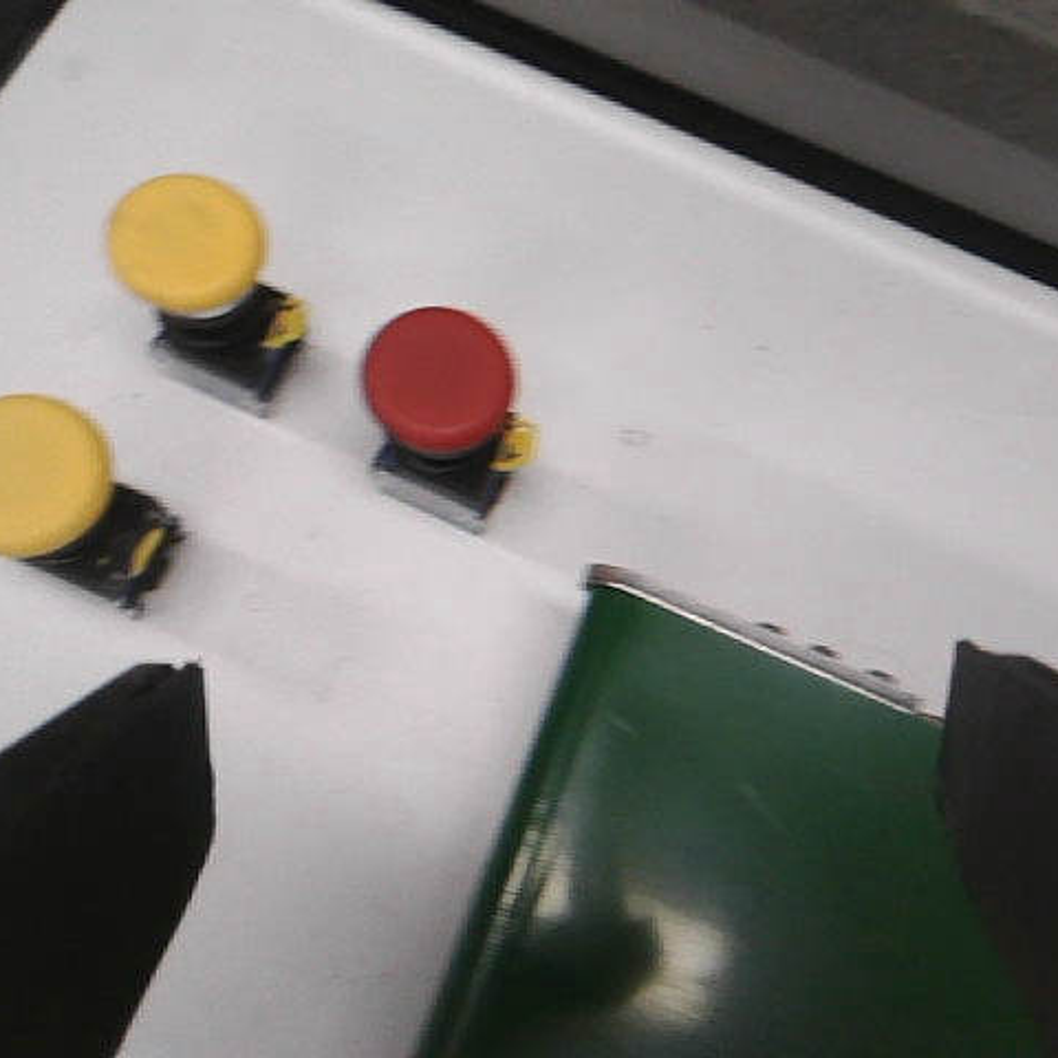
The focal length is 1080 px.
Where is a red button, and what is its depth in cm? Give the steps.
Pixel: (439, 375)
Opposite edges: (364, 381), (514, 381)
Span in pixels = 514 - 364 = 150 px
True span: about 3.6 cm
Depth = focal length * true span / span in pixels = 1080 * 3.6 / 150 = 25.9 cm
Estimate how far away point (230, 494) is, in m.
0.32
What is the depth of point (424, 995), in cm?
28.3
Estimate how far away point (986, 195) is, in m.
0.37
